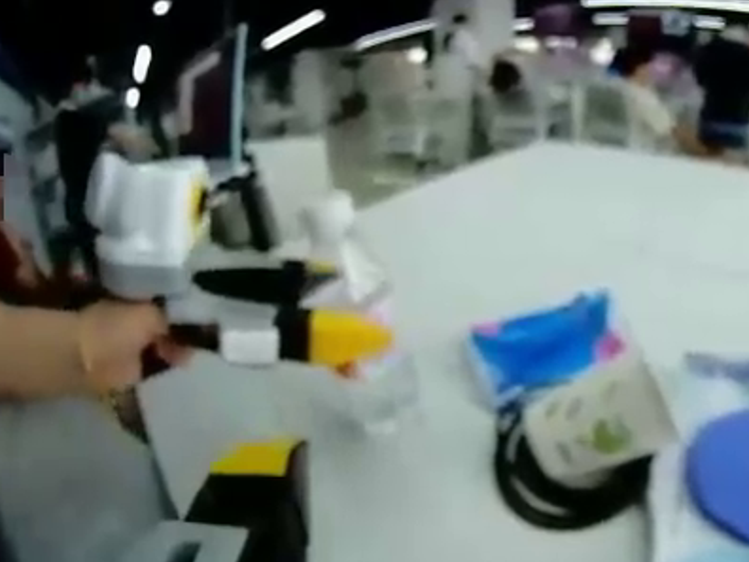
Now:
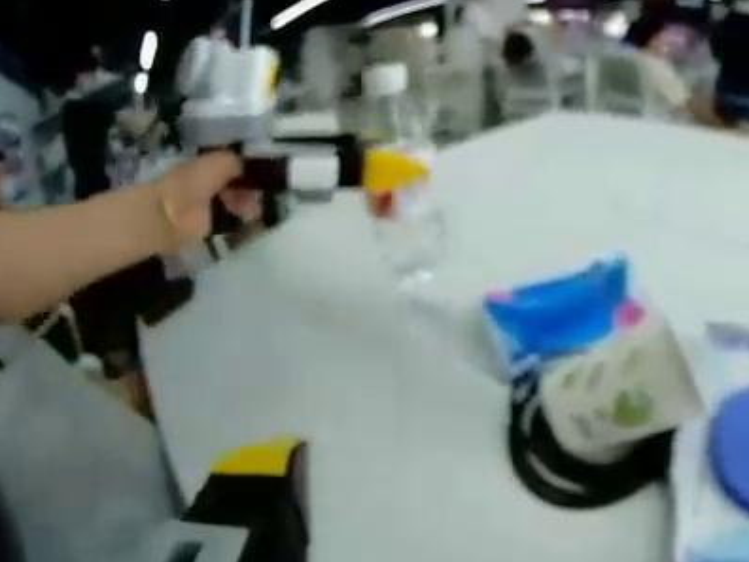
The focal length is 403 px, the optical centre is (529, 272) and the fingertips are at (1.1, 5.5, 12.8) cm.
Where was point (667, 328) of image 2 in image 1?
[643, 362]
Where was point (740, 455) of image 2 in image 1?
[717, 478]
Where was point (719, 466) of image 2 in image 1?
[696, 489]
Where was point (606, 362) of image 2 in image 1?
[584, 394]
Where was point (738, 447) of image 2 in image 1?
[715, 471]
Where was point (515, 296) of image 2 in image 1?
[501, 328]
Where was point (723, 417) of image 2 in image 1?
[699, 444]
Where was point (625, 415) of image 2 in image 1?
[604, 443]
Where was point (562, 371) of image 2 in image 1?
[545, 402]
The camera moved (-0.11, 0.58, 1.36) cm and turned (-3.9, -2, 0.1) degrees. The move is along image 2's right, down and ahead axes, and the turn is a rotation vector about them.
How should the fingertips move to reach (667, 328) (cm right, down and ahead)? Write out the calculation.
Match in image 1: (643, 362)
Lens distortion: too large to triangulate
Depth by eye ≈ 19.3 cm
Right of the camera ≈ 6.9 cm
Down from the camera ≈ 2.8 cm
Offset = (right, down, depth) - fingertips = (6.9, 2.8, 19.3) - (1.1, 5.5, 12.8) = (5.8, -2.7, 6.5) cm
Is that point where the fingertips would close? no
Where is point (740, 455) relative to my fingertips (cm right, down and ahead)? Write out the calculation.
Match in image 1: (717, 478)
Lens distortion: too large to triangulate
Depth by eye ≈ 19.9 cm
Right of the camera ≈ 12.6 cm
Down from the camera ≈ 10.9 cm
Offset = (right, down, depth) - fingertips = (12.6, 10.9, 19.9) - (1.1, 5.5, 12.8) = (11.5, 5.4, 7.1) cm
Is that point where the fingertips would close? no
